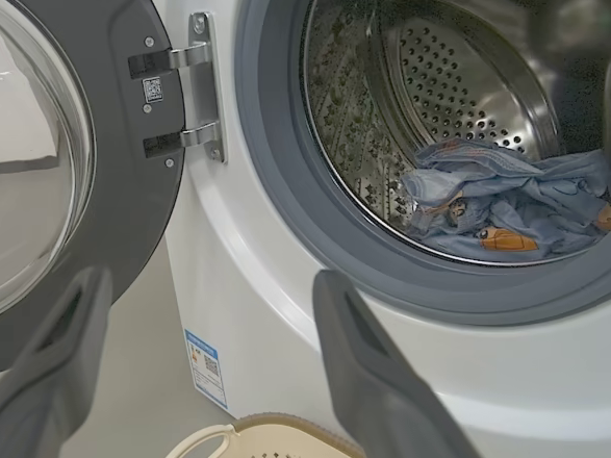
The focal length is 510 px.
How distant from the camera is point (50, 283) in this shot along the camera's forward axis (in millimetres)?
433

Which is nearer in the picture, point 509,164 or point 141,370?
point 509,164

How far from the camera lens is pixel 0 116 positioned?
0.339 meters

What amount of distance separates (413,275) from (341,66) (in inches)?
12.52

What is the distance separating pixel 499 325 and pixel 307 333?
17.0 centimetres

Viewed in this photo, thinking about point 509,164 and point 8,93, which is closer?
point 8,93

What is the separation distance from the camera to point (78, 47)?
0.364 meters

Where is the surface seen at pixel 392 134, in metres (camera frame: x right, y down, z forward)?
(0.108, -0.119, 0.680)

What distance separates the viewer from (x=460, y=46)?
0.628 m

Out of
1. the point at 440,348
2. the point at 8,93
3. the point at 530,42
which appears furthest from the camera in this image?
the point at 530,42

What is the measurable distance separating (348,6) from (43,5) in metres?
0.382

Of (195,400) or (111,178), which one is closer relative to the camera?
(111,178)

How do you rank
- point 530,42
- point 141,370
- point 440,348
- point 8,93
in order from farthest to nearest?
point 141,370 → point 530,42 → point 440,348 → point 8,93

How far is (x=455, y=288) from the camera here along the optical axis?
15.74 inches

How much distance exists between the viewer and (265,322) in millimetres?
526

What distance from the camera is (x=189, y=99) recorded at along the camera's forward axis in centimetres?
45.0

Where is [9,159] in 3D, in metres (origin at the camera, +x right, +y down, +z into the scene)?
(-0.226, -0.052, 0.358)

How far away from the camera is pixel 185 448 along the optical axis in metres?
0.460

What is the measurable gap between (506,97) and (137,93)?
0.426 metres

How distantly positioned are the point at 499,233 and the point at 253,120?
223 mm

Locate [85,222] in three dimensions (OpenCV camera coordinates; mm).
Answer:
(-192, -5, 427)

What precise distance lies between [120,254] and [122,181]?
0.246 ft

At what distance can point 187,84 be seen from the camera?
44.2 centimetres
